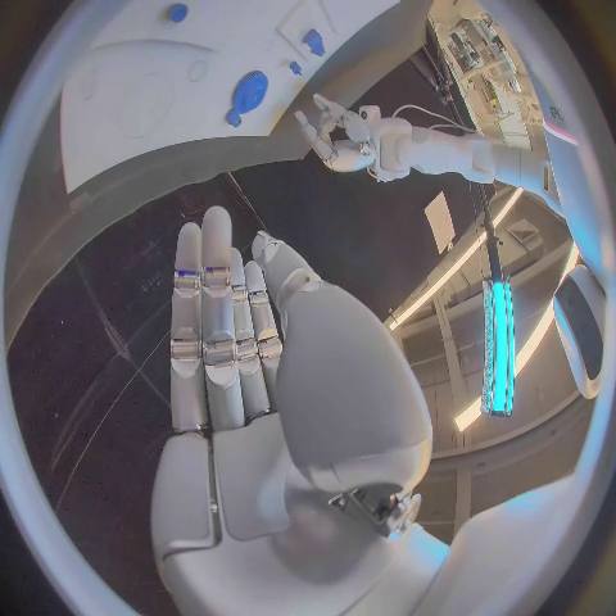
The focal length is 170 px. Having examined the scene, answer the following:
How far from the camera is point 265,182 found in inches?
33.07

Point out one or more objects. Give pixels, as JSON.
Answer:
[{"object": "board", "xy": [143, 116]}]

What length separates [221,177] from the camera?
0.78 meters

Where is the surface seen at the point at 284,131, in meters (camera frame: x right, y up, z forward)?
(-0.048, 0.380, 0.372)

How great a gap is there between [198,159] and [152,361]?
604 mm

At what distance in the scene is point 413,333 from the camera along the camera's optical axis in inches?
99.44

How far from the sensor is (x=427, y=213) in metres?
0.87

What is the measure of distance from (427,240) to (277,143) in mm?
1056

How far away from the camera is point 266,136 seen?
33.2 cm

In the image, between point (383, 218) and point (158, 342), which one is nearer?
point (158, 342)

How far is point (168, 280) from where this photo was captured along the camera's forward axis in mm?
572

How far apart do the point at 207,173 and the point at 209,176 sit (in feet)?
0.05

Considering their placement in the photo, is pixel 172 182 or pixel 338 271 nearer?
pixel 172 182

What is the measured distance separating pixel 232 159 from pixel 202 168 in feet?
0.30

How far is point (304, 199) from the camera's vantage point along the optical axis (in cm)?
87.6

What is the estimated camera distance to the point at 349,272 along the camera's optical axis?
3.399 ft

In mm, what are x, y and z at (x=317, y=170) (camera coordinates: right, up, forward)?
(83, 588, 811)
